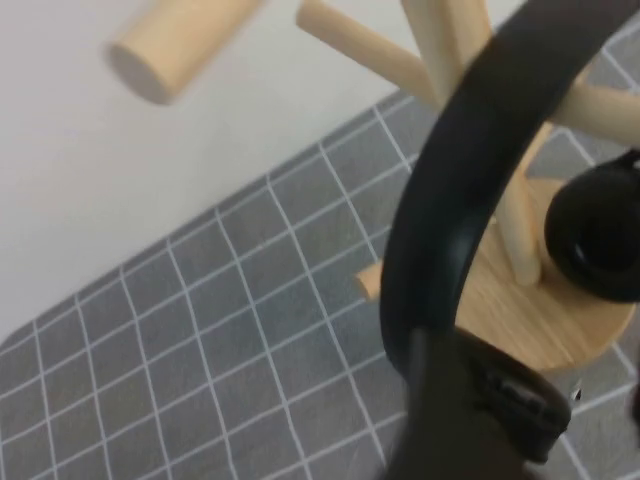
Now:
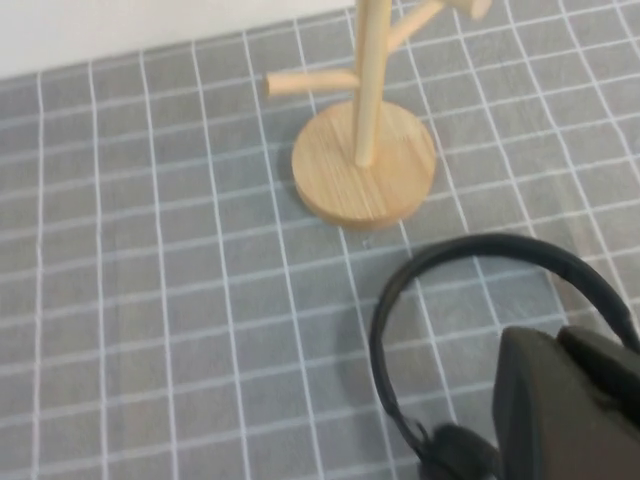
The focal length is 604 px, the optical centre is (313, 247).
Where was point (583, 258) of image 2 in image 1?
out of view
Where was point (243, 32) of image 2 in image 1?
[319, 145]
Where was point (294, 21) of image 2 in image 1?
[374, 110]
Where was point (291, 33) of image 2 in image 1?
[375, 126]
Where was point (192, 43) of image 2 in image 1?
[267, 179]
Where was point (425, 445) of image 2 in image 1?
out of view
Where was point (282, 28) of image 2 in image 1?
[363, 124]
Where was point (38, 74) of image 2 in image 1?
[121, 270]
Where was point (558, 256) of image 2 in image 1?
out of view
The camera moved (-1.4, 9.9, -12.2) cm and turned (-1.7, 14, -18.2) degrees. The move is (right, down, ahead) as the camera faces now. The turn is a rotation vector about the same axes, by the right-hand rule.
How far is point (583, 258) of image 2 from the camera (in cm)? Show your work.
Match in image 1: out of view, so can't triangulate
Depth ≈ 46.2 cm
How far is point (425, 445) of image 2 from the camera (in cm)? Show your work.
Match in image 1: out of view, so can't triangulate
Depth ≈ 38.9 cm
